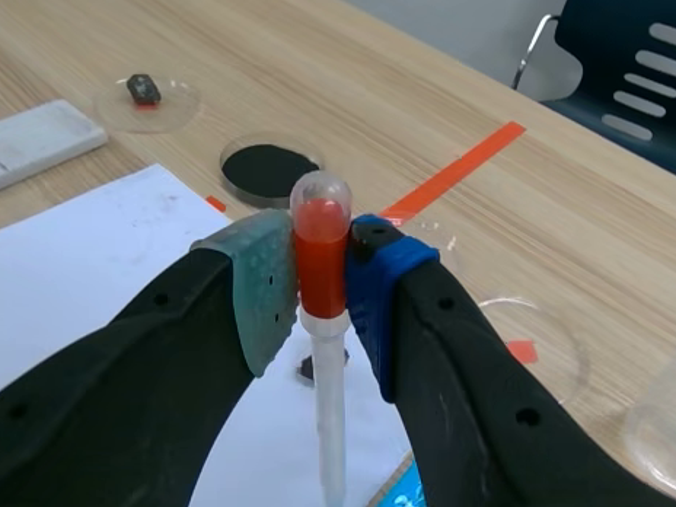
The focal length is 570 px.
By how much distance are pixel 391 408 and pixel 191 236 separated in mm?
190

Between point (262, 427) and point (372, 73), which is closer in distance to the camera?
point (262, 427)

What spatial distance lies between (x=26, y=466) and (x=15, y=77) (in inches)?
22.44

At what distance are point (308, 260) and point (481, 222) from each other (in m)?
0.39

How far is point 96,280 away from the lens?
1.267 ft

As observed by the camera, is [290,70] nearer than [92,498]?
No

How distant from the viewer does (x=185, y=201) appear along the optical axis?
17.58 inches

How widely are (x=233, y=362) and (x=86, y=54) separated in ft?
1.86

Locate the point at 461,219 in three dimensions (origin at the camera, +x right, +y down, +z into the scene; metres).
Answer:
(0.105, -0.029, 0.479)

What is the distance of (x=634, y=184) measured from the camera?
553 millimetres

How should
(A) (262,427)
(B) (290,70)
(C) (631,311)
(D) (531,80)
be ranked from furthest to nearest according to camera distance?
(D) (531,80)
(B) (290,70)
(C) (631,311)
(A) (262,427)

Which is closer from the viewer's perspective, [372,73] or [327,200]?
[327,200]

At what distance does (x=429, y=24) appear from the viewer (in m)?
1.25

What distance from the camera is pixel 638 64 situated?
1087 mm

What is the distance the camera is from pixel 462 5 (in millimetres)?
1198

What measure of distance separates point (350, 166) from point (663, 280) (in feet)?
0.94

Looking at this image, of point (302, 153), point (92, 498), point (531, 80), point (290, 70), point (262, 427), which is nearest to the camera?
point (92, 498)

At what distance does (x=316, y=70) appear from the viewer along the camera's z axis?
2.013ft

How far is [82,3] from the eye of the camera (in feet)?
2.10

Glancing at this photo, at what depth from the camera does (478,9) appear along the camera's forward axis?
119.4 cm

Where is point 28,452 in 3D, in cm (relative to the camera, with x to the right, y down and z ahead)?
(-3.0, 2.0, 5.9)

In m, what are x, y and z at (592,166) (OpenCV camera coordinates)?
(0.260, -0.089, 0.563)

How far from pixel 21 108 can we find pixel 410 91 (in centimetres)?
37.3
